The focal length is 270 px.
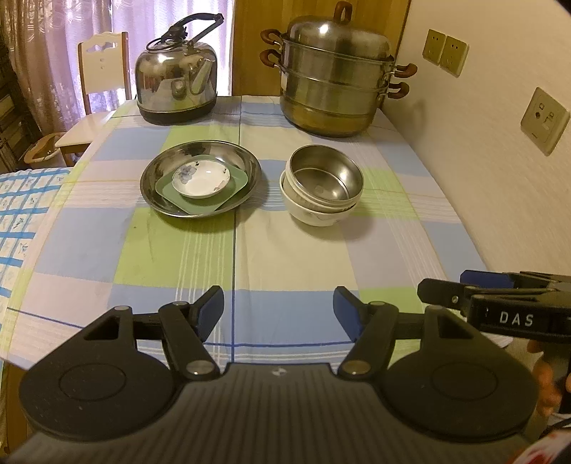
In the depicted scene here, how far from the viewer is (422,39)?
52.1 cm

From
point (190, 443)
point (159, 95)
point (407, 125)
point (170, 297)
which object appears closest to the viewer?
point (190, 443)

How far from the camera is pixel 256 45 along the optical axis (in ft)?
2.072

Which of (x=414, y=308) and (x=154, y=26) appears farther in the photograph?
(x=154, y=26)

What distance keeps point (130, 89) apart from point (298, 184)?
158.2cm

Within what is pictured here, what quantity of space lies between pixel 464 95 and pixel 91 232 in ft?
2.573

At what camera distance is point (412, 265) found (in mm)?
387

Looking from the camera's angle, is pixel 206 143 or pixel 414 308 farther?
pixel 206 143

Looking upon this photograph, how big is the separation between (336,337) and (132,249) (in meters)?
0.312

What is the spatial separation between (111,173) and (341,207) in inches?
17.70

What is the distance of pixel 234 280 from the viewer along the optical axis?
1.142 ft

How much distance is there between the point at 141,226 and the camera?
0.386 m

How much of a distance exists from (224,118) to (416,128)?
52.1 centimetres

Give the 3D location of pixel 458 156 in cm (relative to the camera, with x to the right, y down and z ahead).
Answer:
(40.0, -15.2, 47.9)

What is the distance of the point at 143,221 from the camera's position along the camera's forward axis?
1.292 ft

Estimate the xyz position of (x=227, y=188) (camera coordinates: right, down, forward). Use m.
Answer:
(-0.090, -0.065, 0.457)

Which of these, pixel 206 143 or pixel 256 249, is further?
pixel 206 143

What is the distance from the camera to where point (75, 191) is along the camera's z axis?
0.418 meters

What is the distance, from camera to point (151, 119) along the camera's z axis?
1.932 feet

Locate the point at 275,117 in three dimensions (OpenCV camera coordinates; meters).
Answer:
(-0.008, -0.282, 0.660)

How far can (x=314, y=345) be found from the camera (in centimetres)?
29.6

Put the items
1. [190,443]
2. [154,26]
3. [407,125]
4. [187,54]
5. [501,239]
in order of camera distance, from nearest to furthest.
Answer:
[190,443] < [501,239] < [187,54] < [407,125] < [154,26]

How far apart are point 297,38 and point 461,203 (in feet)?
1.661
